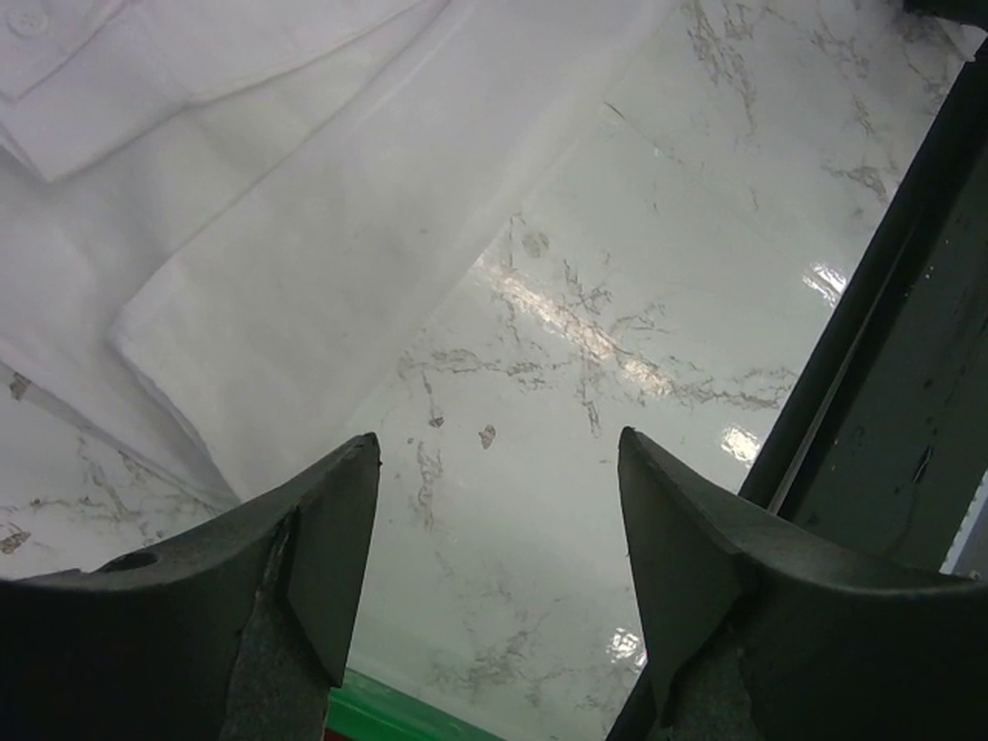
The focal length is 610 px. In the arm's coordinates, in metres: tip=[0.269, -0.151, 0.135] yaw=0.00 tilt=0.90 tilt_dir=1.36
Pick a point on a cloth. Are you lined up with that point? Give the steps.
Cloth: pixel (94, 70)
Where the gripper would land, going straight down: (425, 411)
Gap right in the picture ≈ -0.120 m
Gap up in the picture ≈ 0.123 m
Picture right, in the arm's axes = (cos(yaw), sin(yaw)) = (cos(0.00), sin(0.00)) = (1.000, 0.000)
Picture up, in the arm's axes = (-sin(yaw), cos(yaw)) = (0.000, 1.000)
Move = gap right × picture right + gap up × picture up = -0.120 × (1.000, 0.000) + 0.123 × (0.000, 1.000) = (-0.120, 0.123) m
New position = tip + move = (0.269, -0.151) + (-0.120, 0.123) = (0.149, -0.028) m
Length of the move = √((-0.120)² + 0.123²) = 0.172 m
Lined up (within 0.02 m)? 0.172 ≥ 0.02, so no
